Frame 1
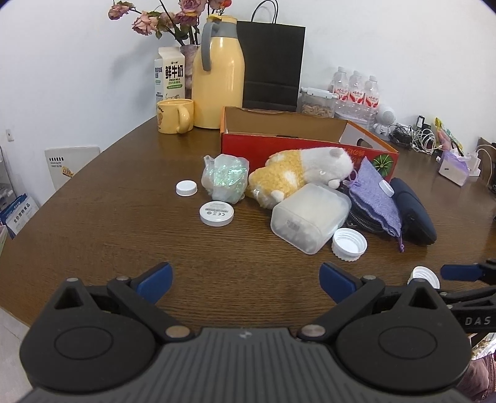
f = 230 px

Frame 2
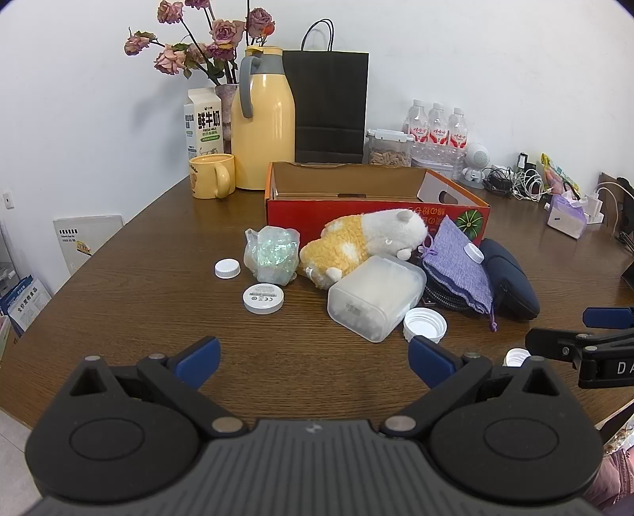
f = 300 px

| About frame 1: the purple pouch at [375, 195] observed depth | 268 millimetres |
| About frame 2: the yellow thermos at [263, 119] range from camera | 527 millimetres |
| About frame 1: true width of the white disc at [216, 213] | 40 millimetres |
